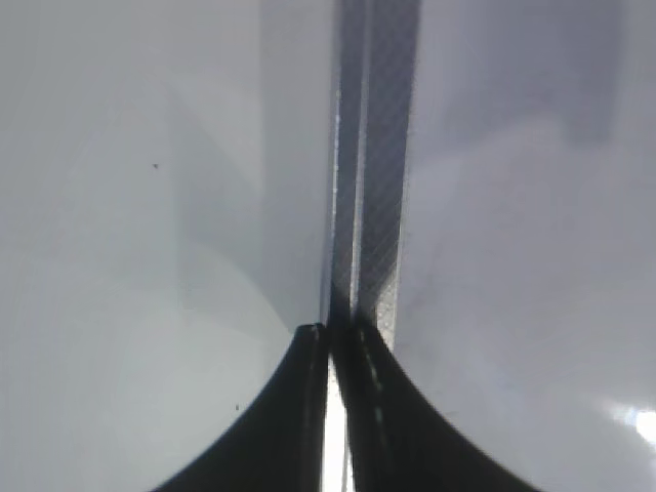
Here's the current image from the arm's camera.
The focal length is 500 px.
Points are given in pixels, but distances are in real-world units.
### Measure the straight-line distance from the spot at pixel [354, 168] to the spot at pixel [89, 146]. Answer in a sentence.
Going straight from the spot at pixel [354, 168] to the spot at pixel [89, 146] covers 0.062 metres.

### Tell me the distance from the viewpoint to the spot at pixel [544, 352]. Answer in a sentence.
The spot at pixel [544, 352] lies at roughly 0.127 metres from the camera.

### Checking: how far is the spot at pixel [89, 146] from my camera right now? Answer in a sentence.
Along the camera's viewing axis, the spot at pixel [89, 146] is 0.119 metres out.

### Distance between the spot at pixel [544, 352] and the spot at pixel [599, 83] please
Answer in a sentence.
The straight-line distance between the spot at pixel [544, 352] and the spot at pixel [599, 83] is 0.065 metres.

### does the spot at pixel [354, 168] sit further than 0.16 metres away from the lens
No

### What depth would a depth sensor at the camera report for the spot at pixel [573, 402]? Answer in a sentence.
By my estimate, the spot at pixel [573, 402] is 0.131 metres from the camera.

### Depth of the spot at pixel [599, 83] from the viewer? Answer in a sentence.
The distance between the lens and the spot at pixel [599, 83] is 0.117 metres.

